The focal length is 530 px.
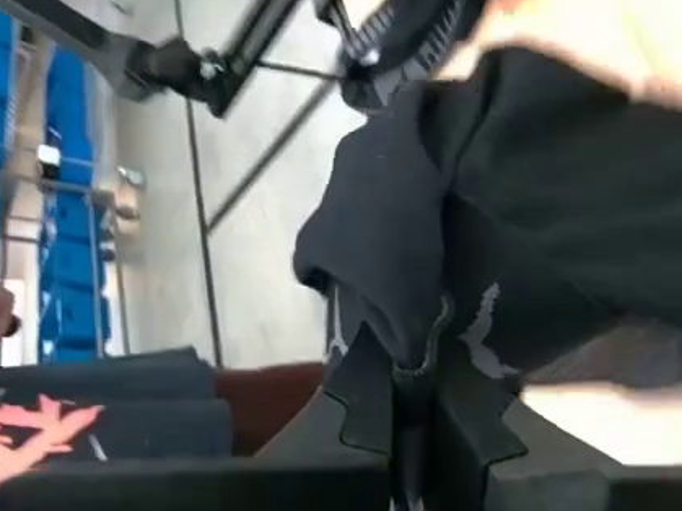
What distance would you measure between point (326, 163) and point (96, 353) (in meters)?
1.944

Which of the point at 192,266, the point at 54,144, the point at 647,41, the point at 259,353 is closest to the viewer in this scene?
the point at 647,41

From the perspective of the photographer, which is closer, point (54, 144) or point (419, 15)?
point (419, 15)

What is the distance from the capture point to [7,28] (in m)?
3.642

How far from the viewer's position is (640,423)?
11.53 inches

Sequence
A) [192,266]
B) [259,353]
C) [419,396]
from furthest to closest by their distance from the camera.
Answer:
1. [192,266]
2. [259,353]
3. [419,396]

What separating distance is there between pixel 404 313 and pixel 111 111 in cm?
464.5

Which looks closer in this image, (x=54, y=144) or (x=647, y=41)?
(x=647, y=41)

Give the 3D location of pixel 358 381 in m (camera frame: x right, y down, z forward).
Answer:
(0.003, 0.019, 0.078)

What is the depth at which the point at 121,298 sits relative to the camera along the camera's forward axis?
339.3cm

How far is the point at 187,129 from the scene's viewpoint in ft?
10.142

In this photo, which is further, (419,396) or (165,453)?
(165,453)

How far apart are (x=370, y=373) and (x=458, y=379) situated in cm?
1.3

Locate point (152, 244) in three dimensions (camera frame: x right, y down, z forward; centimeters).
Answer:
(-119.2, -6.5, 335.9)

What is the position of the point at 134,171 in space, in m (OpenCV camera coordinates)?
(-1.444, -0.585, 3.720)

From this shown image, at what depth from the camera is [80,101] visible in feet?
12.946

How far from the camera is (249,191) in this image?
94.46 inches

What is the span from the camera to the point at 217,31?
9.486 feet

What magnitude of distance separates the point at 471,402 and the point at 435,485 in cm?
1.7

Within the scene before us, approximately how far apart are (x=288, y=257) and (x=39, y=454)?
1.494 metres

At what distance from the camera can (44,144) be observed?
3537 mm

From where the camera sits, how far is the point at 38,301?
128.44 inches

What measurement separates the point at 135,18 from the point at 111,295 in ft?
7.526
